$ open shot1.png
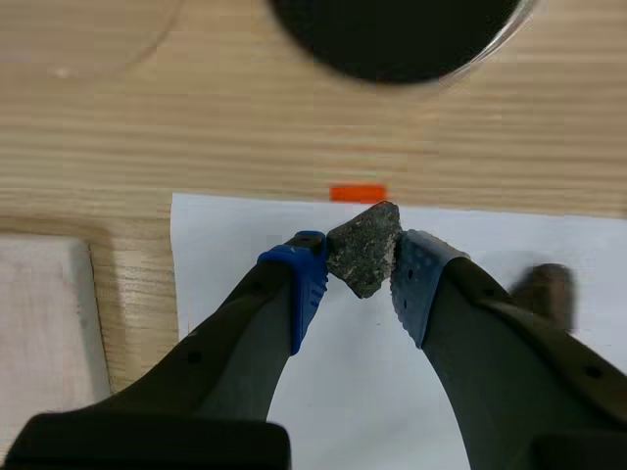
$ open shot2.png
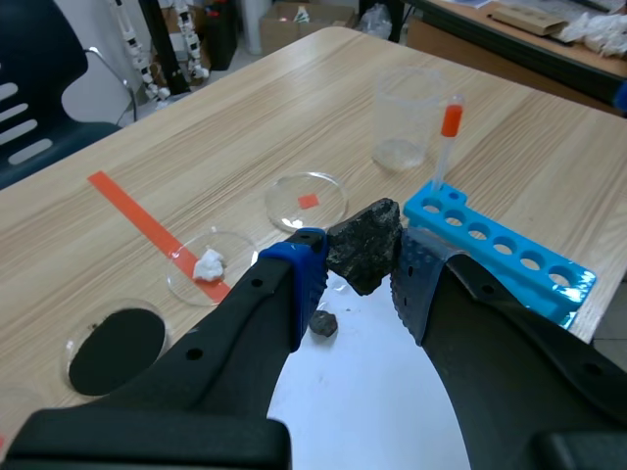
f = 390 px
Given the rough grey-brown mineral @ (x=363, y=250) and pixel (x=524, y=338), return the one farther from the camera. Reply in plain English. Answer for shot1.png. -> That would be the rough grey-brown mineral @ (x=363, y=250).
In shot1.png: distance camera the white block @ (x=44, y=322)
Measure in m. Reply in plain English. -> 0.144 m, roughly.
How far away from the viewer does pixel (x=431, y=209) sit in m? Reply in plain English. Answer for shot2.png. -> Roughly 0.336 m.
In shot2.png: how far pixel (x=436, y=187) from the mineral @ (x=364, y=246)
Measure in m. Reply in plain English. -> 0.228 m or so.
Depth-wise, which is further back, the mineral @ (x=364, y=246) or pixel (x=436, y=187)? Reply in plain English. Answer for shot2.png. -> That would be pixel (x=436, y=187).
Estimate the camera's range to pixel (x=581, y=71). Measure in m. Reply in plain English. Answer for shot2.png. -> It's 0.631 m away.
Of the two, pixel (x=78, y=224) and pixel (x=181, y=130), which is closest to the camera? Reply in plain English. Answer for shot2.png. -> The nearer one is pixel (x=78, y=224).
